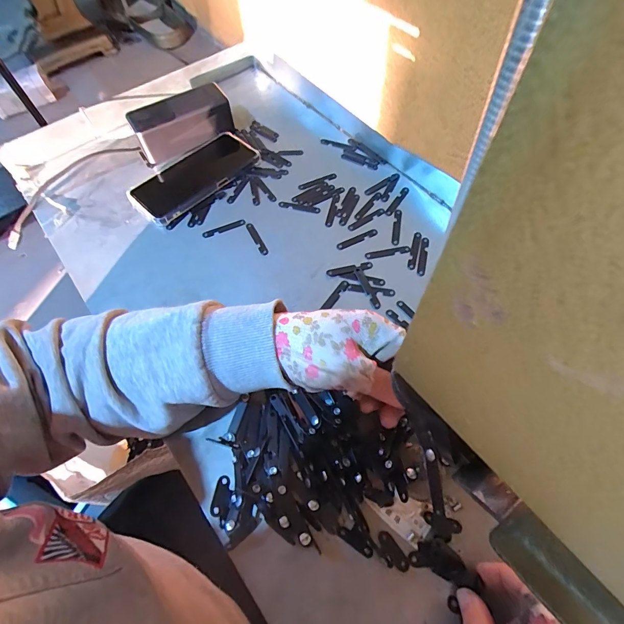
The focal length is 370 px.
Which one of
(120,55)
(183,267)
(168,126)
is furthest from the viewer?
(120,55)

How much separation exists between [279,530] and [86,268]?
35.1cm

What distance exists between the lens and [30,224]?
4.649ft

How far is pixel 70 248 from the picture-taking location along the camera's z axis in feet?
1.456

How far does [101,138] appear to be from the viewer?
0.526 m

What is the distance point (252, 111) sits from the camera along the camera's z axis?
0.556 m

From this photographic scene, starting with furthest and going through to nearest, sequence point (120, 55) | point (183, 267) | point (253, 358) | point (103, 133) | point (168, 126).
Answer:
1. point (120, 55)
2. point (103, 133)
3. point (168, 126)
4. point (183, 267)
5. point (253, 358)

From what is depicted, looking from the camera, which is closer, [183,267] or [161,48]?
[183,267]

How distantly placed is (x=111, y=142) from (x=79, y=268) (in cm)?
20.9

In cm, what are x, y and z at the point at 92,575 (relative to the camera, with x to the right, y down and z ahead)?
(-14.2, 16.9, 24.0)

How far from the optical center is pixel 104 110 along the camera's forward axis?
49.9 cm

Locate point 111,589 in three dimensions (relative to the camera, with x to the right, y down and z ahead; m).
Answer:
(-0.133, 0.183, 0.247)

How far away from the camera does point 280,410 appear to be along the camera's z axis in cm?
32.3

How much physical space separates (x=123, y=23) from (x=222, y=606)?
108.21 inches

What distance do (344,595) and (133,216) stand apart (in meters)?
0.455

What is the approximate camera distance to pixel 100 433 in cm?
30.3

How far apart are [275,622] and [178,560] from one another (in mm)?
165

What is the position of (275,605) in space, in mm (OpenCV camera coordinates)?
(-26, 211, 268)

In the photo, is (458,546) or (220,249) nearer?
(458,546)

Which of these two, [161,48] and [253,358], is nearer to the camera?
[253,358]

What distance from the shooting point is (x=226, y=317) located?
0.279 meters

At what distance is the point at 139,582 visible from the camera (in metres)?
0.272

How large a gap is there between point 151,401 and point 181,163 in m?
0.348
